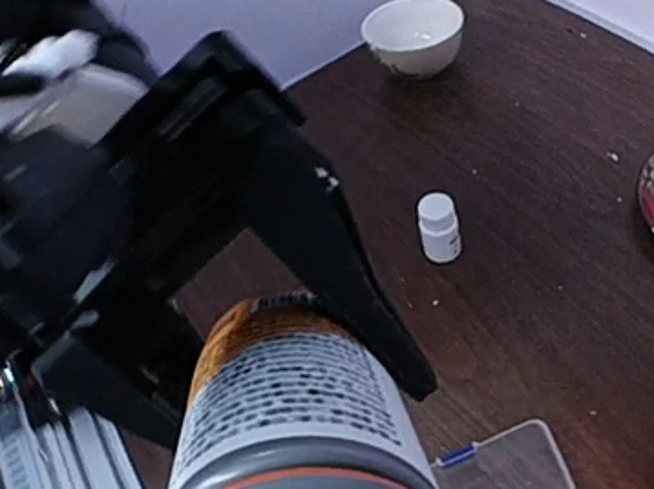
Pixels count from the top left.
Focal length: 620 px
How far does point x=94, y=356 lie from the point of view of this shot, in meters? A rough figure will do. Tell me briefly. The camera is separated from point x=94, y=356 by 0.14 meters.
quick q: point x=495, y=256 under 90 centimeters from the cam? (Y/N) Y.
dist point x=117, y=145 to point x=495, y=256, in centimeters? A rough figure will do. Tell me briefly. From point x=117, y=145 to point x=495, y=256 it is 43 centimeters.
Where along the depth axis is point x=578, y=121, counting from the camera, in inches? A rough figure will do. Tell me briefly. Seen from the camera, point x=578, y=121 lies at a depth of 24 inches.
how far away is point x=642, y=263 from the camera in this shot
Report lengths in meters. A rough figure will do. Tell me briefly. The range from the camera to point x=642, y=263 is 0.48 meters.
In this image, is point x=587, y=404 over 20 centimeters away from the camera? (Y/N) Y.
